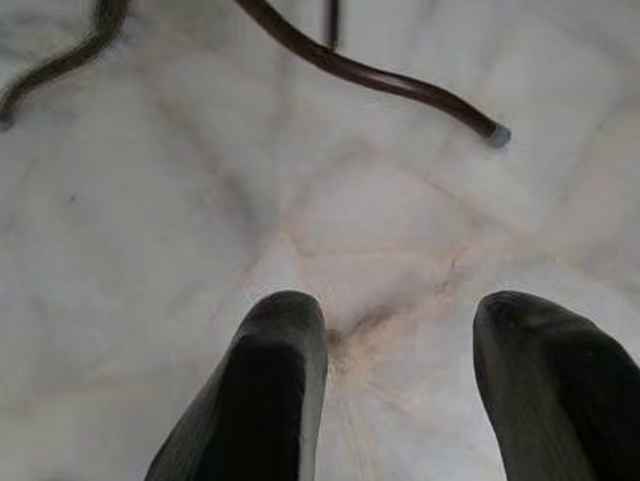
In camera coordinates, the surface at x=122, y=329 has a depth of 72cm.
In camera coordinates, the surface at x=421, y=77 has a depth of 80cm.
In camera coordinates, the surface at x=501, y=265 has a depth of 71cm.
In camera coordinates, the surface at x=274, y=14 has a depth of 59cm.
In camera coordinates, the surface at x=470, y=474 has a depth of 63cm.
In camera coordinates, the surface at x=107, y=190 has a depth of 80cm.
